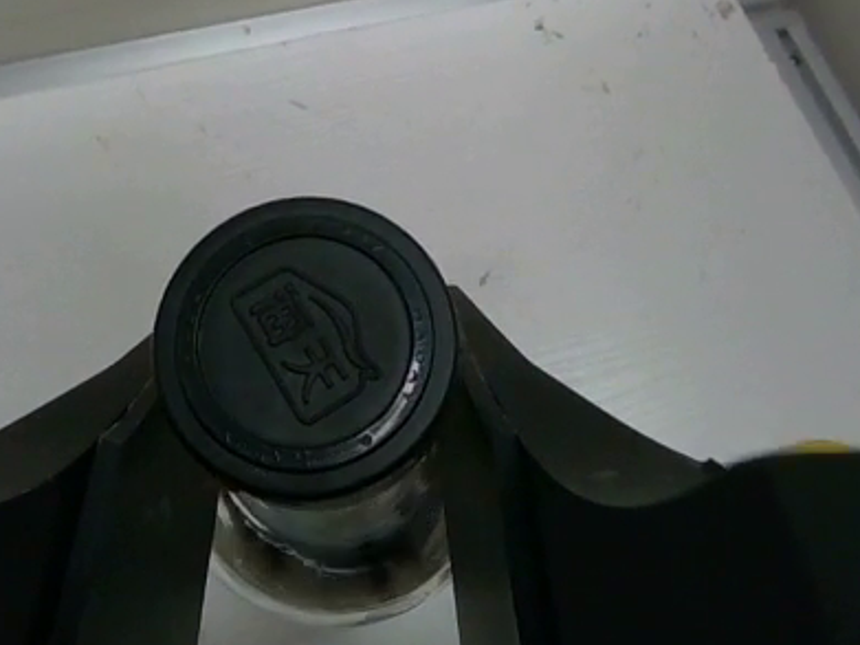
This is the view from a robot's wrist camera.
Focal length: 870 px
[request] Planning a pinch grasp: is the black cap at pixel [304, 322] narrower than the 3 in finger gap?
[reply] Yes.
